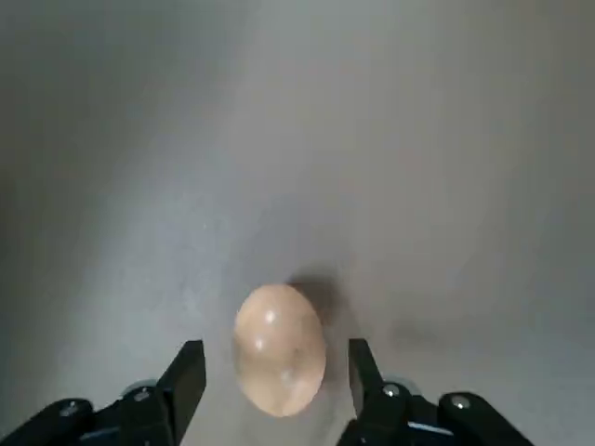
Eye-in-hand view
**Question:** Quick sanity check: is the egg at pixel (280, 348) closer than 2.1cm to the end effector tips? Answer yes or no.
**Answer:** Yes

